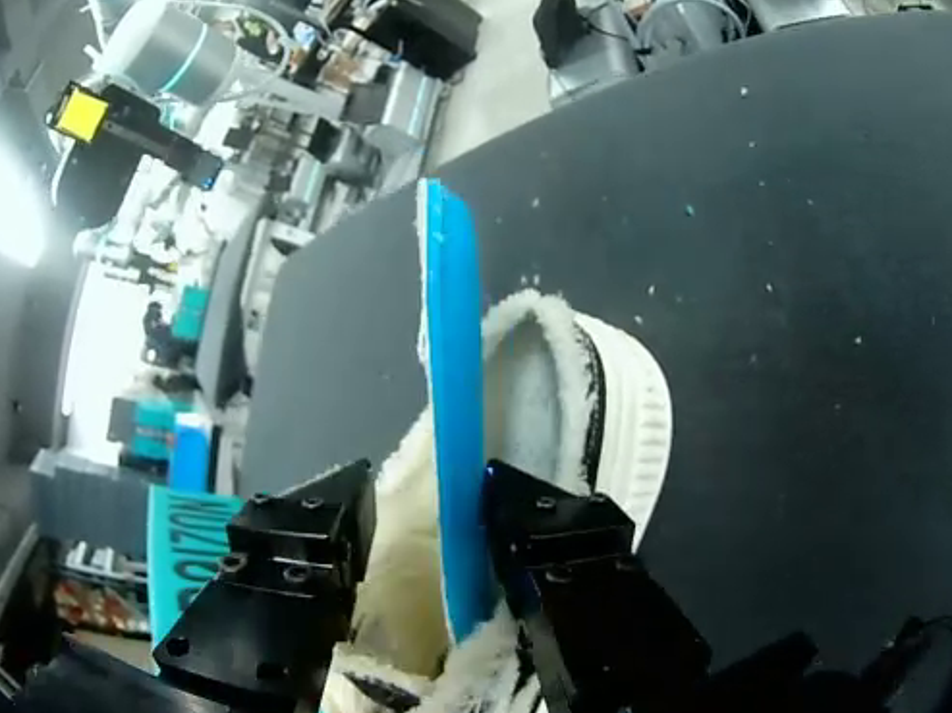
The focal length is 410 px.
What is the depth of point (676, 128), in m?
0.145
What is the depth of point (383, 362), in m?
0.301
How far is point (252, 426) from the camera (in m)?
0.594
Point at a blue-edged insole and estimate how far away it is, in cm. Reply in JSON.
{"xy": [454, 370], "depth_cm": 10.0}
